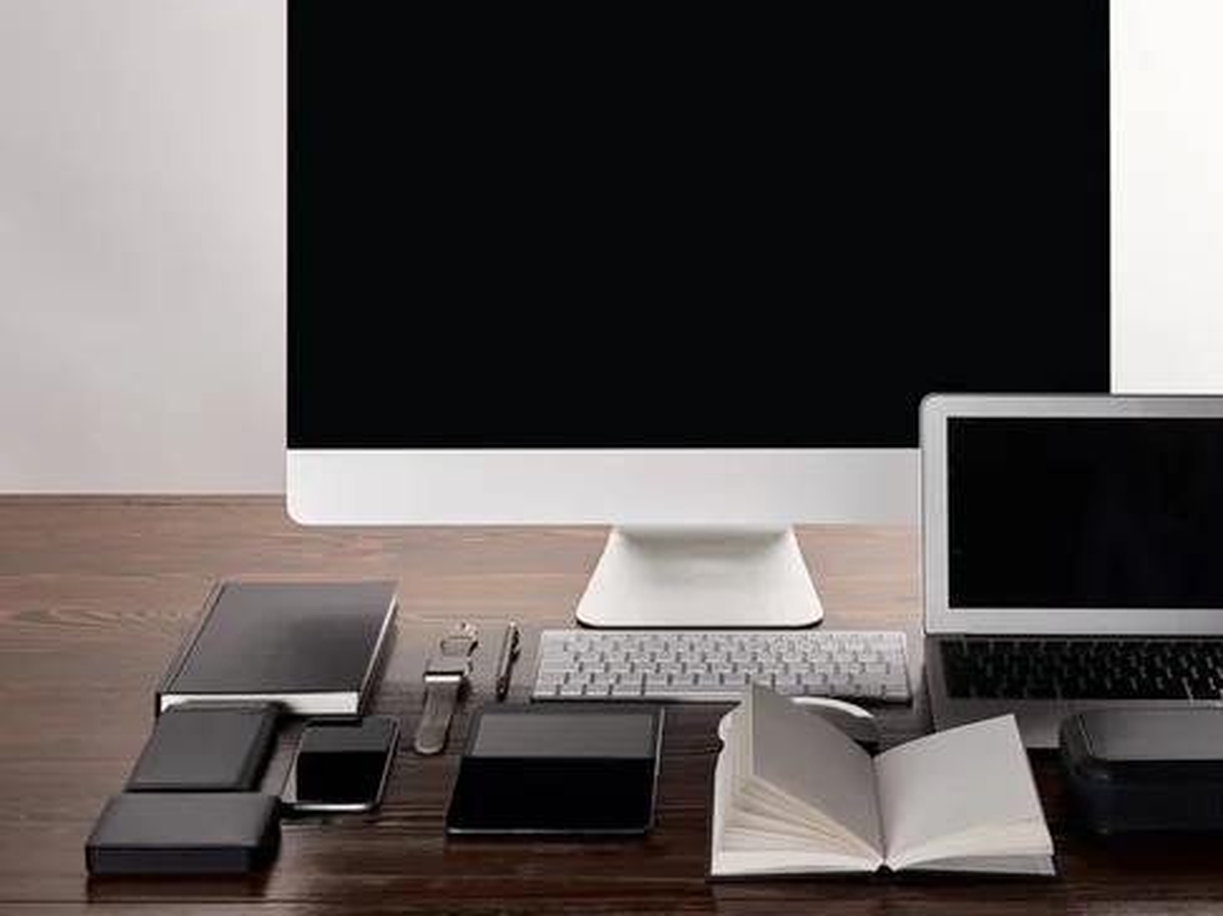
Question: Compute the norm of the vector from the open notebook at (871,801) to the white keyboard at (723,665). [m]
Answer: 0.28

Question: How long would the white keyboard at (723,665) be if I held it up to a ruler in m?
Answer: 0.28

